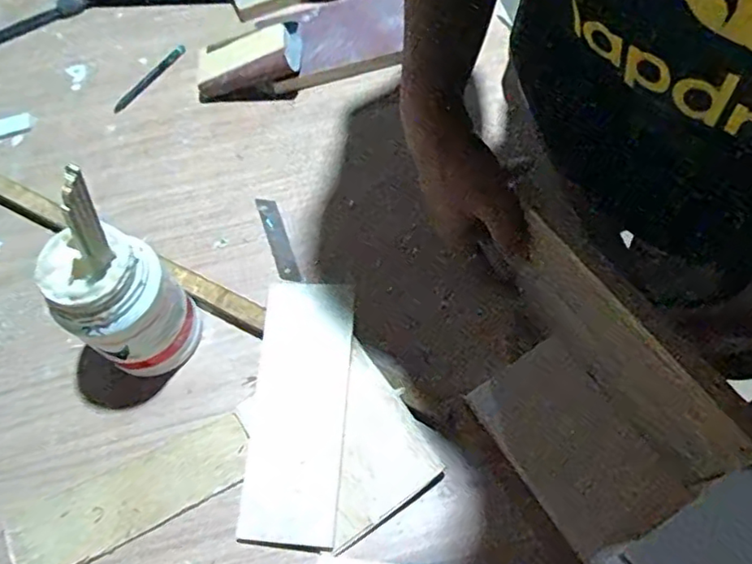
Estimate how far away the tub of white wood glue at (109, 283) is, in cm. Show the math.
Edges: (61, 188), (199, 341)
Real size ≈ 15.2 cm
Size in pixels = √((199 - 61)² + (341 - 188)²) = 206 px
Focal length ≈ 600 px
Distance = focal length · real size / size in pixels = 600 · 15.2 / 206 = 44.3 cm
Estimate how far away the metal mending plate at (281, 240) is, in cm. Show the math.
Edges: (264, 199), (292, 281)
Real size ≈ 7.9 cm
Size in pixels = √((292 - 264)² + (281 - 199)²) = 87 px
Distance = focal length · real size / size in pixels = 600 · 7.9 / 87 = 54.5 cm
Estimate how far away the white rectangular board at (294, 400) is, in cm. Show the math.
Edges: (309, 284), (286, 546)
Real size ≈ 20.2 cm
Size in pixels = √((309 - 286)² + (546 - 284)²) = 263 px
Distance = focal length · real size / size in pixels = 600 · 20.2 / 263 = 46.1 cm
